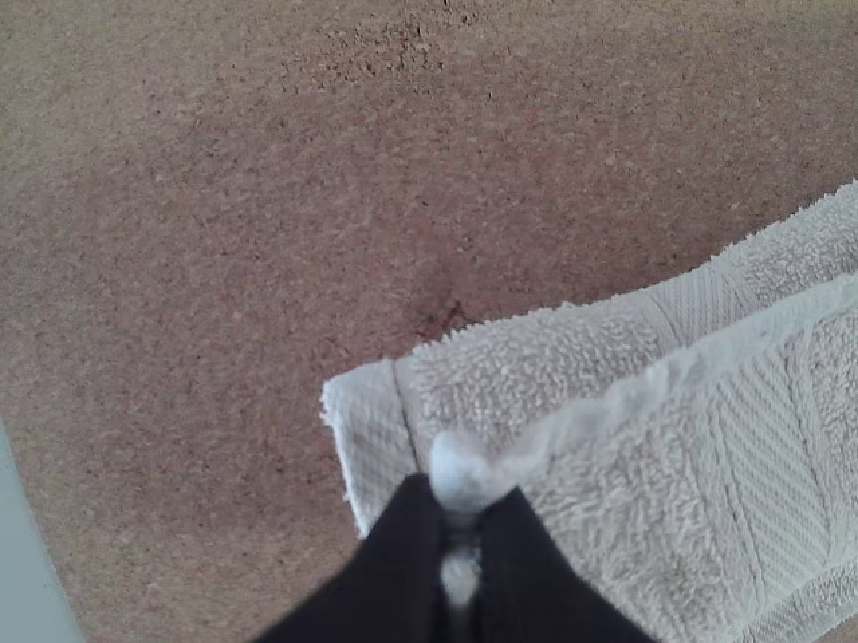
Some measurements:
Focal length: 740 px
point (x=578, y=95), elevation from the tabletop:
0.0 inches
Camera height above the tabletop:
6.4 inches
